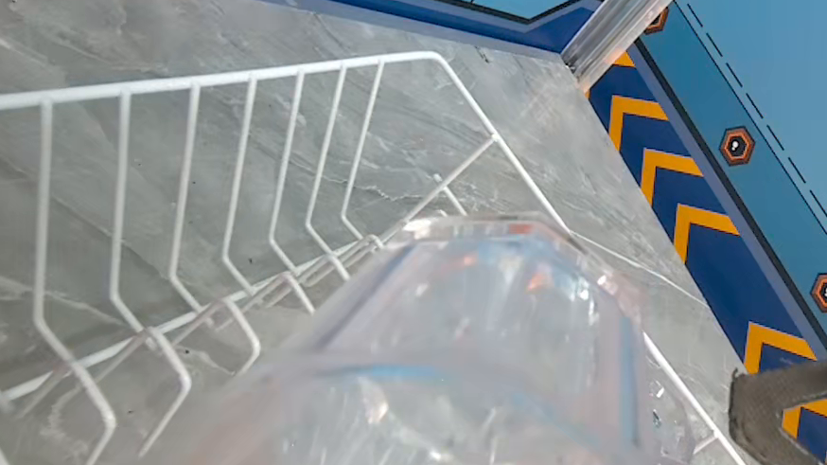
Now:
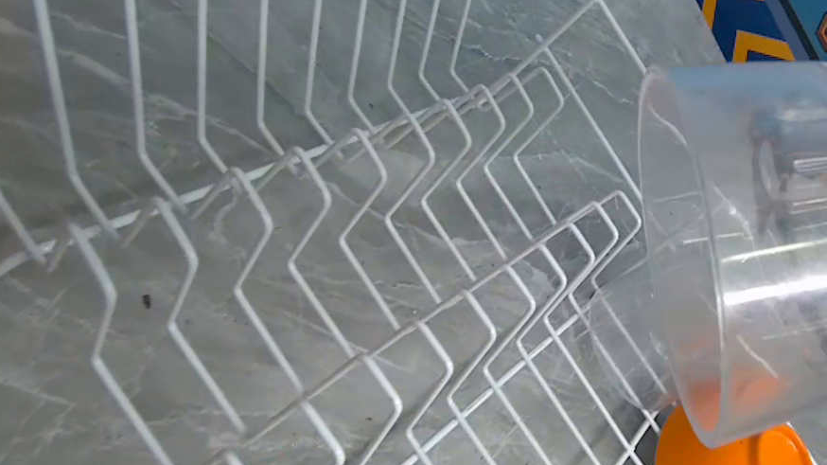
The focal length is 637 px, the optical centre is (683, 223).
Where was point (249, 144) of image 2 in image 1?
[101, 318]
